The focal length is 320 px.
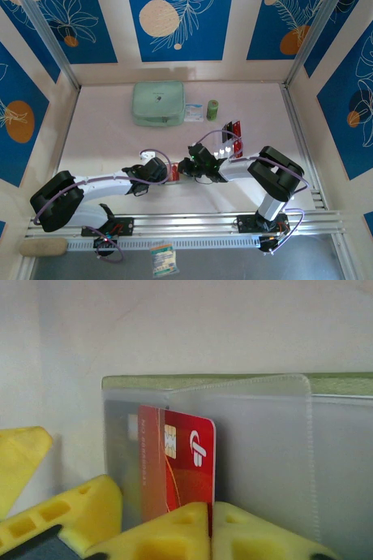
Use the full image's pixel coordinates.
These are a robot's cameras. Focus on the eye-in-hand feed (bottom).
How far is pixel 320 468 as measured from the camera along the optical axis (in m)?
0.078

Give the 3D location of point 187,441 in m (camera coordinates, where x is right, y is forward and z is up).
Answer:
(0.001, 0.108, -0.007)

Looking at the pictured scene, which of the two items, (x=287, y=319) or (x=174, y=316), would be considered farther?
(x=174, y=316)

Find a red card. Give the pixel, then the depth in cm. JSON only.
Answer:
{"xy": [188, 462], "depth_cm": 10.9}

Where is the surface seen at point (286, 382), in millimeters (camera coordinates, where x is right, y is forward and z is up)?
(28, 87, 10)

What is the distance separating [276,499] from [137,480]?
74 mm

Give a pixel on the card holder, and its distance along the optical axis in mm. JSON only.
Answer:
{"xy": [288, 382], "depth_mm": 86}

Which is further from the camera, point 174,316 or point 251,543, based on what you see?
point 174,316

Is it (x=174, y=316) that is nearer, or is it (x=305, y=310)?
(x=305, y=310)

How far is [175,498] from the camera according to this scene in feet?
0.388

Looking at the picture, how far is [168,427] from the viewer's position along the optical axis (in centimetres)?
12.0

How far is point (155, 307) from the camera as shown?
129mm

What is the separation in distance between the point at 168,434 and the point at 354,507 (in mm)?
67

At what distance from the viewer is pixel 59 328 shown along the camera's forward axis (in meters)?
0.205

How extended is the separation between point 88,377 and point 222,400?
0.344 ft

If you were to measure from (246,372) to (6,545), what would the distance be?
0.315ft

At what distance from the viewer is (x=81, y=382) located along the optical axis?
7.44 inches

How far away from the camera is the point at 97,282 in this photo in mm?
162

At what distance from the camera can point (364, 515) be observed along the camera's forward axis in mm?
70
